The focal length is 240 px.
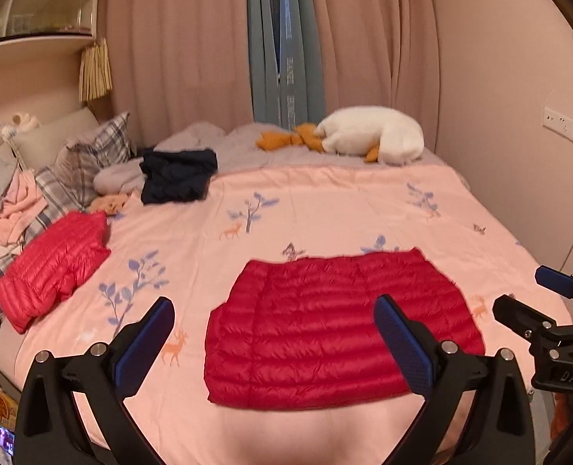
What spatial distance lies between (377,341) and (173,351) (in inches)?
12.81

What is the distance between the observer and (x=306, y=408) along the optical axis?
0.267m

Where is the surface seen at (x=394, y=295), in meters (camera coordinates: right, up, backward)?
(0.163, -0.096, -0.328)

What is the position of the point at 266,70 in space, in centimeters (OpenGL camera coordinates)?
(-10.7, 98.1, -120.6)

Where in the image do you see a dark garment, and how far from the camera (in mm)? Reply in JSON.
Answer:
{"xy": [179, 175], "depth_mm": 769}

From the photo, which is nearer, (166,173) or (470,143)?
(166,173)

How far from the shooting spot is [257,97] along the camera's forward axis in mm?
1315

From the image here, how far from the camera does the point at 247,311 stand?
13.38 inches

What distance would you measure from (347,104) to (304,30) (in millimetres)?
556

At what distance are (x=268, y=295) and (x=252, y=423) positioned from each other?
0.201 metres

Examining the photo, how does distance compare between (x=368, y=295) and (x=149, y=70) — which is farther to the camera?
(x=149, y=70)

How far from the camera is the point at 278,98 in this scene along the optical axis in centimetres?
133.5

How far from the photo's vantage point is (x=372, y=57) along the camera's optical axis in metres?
1.143

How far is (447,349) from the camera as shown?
0.208 ft

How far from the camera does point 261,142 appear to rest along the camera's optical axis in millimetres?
1085

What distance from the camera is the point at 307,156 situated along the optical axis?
94.2 centimetres

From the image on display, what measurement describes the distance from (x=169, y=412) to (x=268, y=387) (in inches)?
6.51

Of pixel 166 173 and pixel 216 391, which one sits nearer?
pixel 216 391
